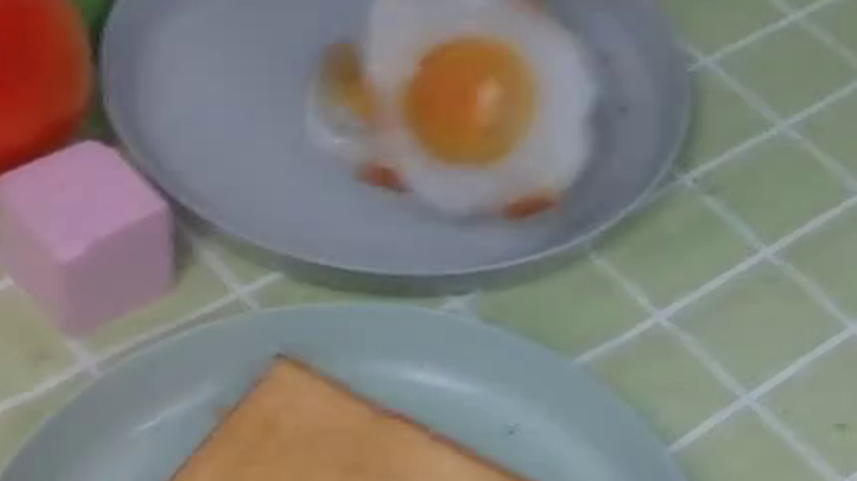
Operator: A vertical partition drawn in the image halfway between the fried egg at 460,121 and the lilac cube at 82,210 splits the picture in two. Which part holds the fried egg at 460,121: left or right?
Robot: right
Operator: Which direction, right or left in the image, do you nudge the fried egg at 460,121 to move it nearer the lilac cube at 82,210?
Robot: left
